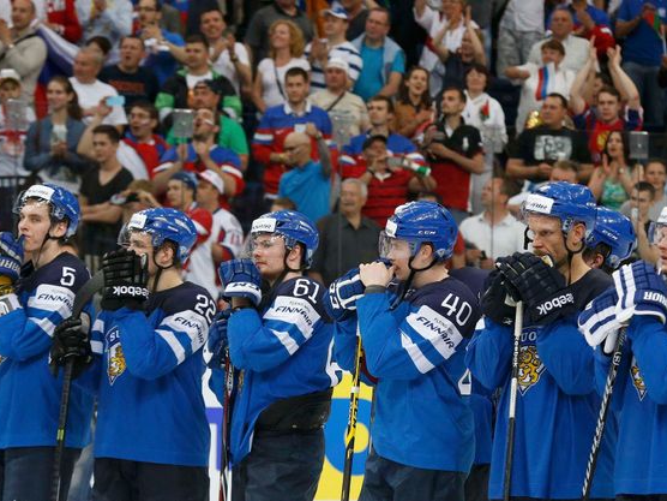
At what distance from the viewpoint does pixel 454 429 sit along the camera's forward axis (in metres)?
11.7

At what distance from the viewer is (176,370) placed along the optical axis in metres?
12.7

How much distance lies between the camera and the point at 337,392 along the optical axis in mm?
16531

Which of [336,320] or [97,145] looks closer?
[336,320]

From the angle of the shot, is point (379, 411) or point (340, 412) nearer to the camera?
point (379, 411)

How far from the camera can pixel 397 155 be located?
19123 mm

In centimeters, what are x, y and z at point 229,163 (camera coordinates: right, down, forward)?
(-64, -53, 1943)

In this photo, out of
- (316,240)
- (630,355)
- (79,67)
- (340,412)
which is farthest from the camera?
(79,67)

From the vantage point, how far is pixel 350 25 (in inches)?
1003

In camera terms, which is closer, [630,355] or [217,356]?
[630,355]

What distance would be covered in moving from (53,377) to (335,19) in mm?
11917

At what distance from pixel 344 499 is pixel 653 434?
2.13m

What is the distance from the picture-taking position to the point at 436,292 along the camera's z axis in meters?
11.8

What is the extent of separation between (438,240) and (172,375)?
135 centimetres

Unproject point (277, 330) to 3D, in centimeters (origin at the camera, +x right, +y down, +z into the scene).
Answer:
(-22, 31, 1228)

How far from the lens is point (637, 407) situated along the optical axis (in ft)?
34.6

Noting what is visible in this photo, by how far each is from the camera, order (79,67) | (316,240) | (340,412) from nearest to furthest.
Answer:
(316,240) → (340,412) → (79,67)

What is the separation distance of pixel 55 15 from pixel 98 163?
18.9ft

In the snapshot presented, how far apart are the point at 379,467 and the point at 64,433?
137cm

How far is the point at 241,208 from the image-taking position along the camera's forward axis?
756 inches

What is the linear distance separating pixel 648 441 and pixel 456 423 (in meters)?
1.46

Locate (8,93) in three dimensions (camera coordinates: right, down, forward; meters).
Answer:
(-2.07, -1.00, 20.09)

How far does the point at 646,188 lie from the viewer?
61.2 feet
